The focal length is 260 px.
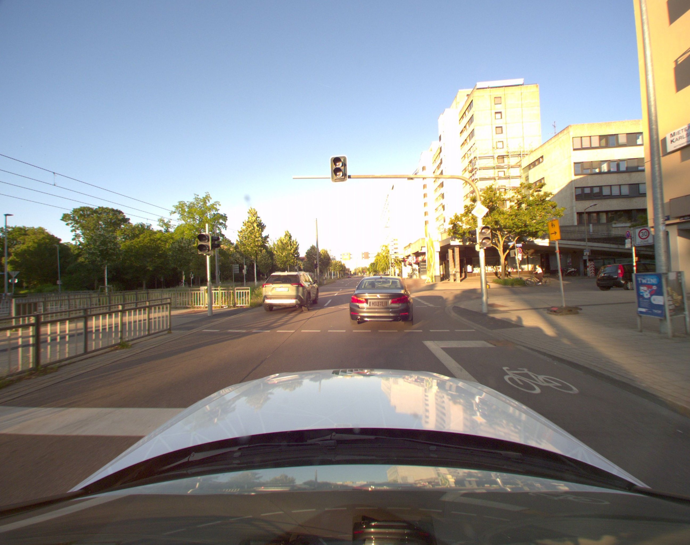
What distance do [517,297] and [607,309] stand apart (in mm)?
4768

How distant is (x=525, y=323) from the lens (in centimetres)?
711

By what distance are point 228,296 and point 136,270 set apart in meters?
50.2

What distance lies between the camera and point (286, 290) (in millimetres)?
9912

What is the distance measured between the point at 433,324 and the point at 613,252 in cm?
3696

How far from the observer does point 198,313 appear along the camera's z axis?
35.4 feet

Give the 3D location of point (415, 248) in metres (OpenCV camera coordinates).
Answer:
(11.31, -3.90, 44.54)

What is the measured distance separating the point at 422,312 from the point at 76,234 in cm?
9994

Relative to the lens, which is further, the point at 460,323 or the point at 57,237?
the point at 57,237

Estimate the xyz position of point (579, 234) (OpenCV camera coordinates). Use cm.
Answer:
(2987, -463, 3361)

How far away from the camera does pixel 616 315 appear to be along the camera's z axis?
23.9 ft

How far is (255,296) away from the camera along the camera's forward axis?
50.1 ft

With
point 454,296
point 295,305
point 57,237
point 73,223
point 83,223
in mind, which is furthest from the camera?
point 83,223

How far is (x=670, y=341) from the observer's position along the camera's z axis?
186 inches

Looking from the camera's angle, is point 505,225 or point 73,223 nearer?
point 505,225

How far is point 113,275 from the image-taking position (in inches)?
1958

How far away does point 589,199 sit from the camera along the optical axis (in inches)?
1416

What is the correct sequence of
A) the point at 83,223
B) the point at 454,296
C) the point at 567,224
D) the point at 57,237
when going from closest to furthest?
the point at 454,296 < the point at 567,224 < the point at 57,237 < the point at 83,223

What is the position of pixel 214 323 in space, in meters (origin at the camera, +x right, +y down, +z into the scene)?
(-4.30, 1.66, 8.24)

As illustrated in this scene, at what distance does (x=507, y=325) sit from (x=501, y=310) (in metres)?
2.55

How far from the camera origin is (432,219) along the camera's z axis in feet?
256

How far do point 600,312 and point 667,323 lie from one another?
190cm

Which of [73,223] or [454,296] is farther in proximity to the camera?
[73,223]
